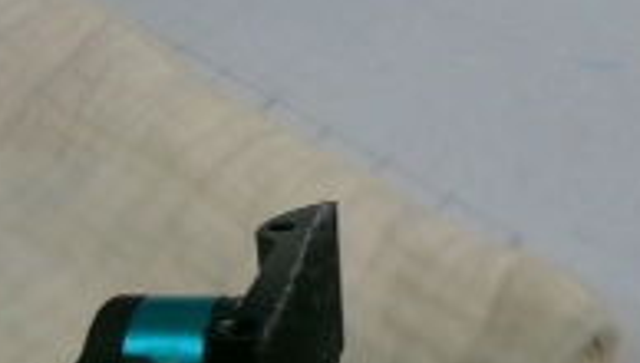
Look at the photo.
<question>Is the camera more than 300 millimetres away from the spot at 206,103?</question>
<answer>No</answer>
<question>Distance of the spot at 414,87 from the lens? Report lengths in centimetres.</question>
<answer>19.6 centimetres</answer>
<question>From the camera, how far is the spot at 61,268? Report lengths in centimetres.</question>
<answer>17.0 centimetres</answer>
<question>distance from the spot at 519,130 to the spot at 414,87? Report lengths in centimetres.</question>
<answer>3.2 centimetres</answer>
